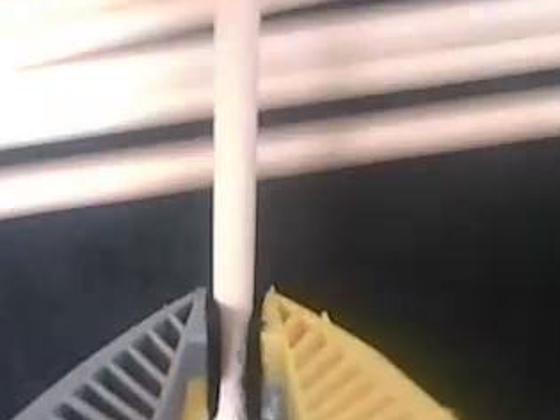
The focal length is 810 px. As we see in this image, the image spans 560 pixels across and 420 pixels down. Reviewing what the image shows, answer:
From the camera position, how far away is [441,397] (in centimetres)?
15.9

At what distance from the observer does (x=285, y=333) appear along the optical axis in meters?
0.123

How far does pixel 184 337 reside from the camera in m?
0.118

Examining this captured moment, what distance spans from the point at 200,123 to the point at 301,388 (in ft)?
0.173

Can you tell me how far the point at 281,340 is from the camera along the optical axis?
0.399 ft

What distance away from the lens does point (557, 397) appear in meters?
0.160

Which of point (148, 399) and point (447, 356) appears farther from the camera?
point (447, 356)

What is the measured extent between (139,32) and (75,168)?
0.026 metres

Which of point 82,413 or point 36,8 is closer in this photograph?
point 82,413

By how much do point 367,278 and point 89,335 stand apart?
0.053 m

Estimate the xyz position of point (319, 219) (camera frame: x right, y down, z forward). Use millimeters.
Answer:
(7, 2, 148)

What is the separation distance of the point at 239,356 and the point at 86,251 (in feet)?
0.122

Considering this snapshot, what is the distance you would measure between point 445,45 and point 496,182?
0.027m

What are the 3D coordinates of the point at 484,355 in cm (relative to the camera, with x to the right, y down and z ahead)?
(4.0, 2.8, 15.6)

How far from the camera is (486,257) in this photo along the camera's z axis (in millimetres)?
150

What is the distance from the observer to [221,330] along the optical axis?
131mm

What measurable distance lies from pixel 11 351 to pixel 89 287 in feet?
0.066

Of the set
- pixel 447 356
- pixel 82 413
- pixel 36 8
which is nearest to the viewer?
pixel 82 413

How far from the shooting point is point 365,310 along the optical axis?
153 mm

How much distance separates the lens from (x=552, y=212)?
14.7 cm

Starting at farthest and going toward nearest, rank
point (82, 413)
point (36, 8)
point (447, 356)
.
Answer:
point (447, 356)
point (36, 8)
point (82, 413)

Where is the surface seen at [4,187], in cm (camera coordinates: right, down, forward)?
(-4.9, -0.4, 14.5)

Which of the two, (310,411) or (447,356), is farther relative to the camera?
(447,356)
